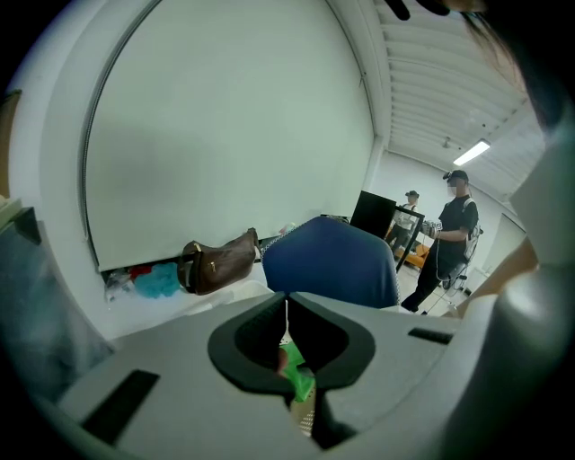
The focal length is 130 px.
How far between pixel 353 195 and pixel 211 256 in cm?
264.4

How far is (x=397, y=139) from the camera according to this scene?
263.0 cm

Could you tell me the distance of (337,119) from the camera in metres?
1.028

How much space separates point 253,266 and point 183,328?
29.23 inches

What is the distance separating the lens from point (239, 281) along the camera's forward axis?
61.6cm

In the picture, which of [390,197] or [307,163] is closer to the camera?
[307,163]

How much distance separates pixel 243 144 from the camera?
52.0 centimetres

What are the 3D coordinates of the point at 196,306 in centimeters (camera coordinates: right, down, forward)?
(-34.9, 30.9, 42.0)

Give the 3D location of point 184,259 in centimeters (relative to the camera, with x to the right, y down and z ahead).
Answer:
(-36.8, 11.6, 41.2)

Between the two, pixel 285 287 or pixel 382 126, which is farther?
pixel 382 126

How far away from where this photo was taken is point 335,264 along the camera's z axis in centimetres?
40.0

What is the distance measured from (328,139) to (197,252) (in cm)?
126.7

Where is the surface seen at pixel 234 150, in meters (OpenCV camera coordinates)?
(-0.219, -0.324, 0.507)

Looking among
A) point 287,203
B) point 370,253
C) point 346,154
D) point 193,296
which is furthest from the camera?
point 346,154

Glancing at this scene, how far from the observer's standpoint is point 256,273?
0.723 metres

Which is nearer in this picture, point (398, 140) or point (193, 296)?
point (193, 296)

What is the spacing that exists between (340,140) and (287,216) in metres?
1.014

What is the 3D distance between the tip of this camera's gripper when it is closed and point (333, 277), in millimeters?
336

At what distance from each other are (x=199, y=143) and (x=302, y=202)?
2.807ft

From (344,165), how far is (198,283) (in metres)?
1.851

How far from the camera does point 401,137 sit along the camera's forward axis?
2437 millimetres

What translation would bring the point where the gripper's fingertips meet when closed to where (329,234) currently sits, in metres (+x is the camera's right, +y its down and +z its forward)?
(0.131, -0.027, 0.322)

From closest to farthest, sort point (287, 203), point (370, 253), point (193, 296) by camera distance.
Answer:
point (370, 253) → point (193, 296) → point (287, 203)

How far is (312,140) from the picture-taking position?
0.882 metres

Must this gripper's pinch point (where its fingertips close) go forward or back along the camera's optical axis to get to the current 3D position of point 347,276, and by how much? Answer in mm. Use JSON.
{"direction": "forward", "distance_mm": 272}

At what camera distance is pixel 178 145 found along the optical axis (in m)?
0.337

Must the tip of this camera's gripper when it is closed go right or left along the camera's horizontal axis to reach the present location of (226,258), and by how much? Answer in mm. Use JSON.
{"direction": "left", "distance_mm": 260}
